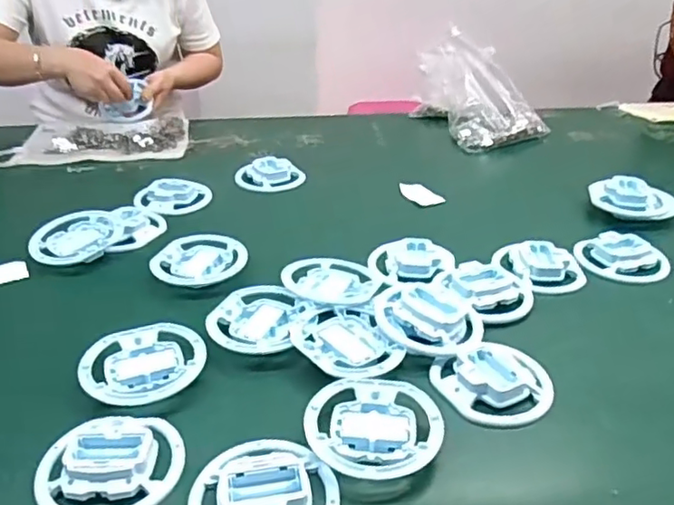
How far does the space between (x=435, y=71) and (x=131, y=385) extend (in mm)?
879

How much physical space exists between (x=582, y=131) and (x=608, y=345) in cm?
69.2

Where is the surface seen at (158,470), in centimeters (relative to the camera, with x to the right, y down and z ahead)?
(-13.5, 16.5, 46.9)

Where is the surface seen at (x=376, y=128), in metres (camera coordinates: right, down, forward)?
(0.080, -0.250, 1.247)

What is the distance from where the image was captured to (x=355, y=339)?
59.5 cm

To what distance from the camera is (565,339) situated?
2.055 feet

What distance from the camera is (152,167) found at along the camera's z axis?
104.1cm

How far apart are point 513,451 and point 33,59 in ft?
3.530

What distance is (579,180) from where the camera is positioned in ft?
3.278

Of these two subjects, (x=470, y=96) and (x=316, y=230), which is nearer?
(x=316, y=230)

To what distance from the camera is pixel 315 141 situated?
1.161m

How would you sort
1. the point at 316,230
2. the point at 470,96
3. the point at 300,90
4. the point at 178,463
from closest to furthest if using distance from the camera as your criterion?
the point at 178,463
the point at 316,230
the point at 470,96
the point at 300,90

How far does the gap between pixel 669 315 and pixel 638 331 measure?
0.052 metres

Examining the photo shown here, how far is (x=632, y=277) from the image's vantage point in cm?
73.0

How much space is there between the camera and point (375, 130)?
123.5 cm

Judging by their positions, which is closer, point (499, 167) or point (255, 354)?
point (255, 354)

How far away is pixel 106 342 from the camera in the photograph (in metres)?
0.581

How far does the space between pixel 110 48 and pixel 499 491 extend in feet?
3.982

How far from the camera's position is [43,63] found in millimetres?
1138

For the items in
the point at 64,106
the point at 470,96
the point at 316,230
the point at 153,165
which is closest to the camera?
the point at 316,230

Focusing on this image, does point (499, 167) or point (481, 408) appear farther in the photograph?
point (499, 167)

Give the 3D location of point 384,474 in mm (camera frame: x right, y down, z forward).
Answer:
(34, 159, 442)

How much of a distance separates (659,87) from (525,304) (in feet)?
4.227
